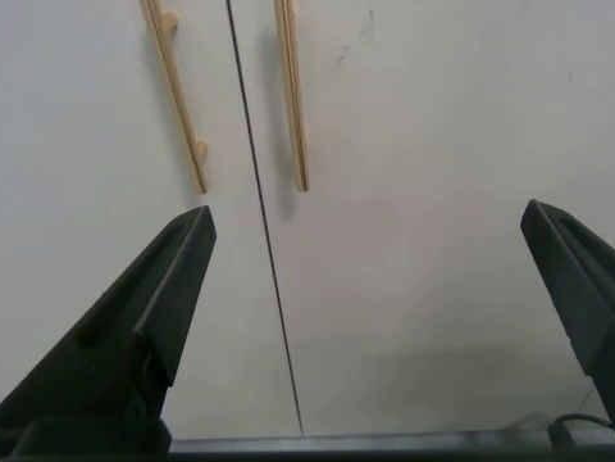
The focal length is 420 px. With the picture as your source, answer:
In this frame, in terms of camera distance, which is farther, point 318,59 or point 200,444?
point 200,444

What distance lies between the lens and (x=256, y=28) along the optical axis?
27.0 cm

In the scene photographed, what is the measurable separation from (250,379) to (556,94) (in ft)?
1.469

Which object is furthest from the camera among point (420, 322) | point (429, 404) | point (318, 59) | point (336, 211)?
point (429, 404)

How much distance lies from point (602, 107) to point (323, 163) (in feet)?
0.712

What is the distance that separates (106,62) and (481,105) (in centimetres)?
26.1

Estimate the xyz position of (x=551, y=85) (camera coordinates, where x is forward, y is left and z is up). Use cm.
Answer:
(28.9, -17.7, 10.6)

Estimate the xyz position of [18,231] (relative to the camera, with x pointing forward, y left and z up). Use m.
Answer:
(0.374, 0.246, -0.001)

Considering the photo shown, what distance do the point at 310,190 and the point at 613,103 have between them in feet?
0.794

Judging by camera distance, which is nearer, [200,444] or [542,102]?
[542,102]

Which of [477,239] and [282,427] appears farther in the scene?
[282,427]

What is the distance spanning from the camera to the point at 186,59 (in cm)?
28.3

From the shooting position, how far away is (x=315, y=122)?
0.310m

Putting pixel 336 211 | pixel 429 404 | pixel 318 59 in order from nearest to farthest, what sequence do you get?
pixel 318 59, pixel 336 211, pixel 429 404

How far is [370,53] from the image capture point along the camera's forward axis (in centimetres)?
27.8

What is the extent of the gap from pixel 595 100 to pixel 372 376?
392 millimetres

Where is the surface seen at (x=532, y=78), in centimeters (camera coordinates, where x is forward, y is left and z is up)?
(28.6, -16.1, 10.9)

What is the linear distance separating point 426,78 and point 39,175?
0.302 m

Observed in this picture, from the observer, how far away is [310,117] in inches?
12.09

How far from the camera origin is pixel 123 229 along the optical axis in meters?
0.373

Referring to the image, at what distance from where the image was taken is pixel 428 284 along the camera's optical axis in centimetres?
42.0

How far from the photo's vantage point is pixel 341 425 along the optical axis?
0.613 meters

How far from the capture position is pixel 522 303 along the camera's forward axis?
43.9 centimetres
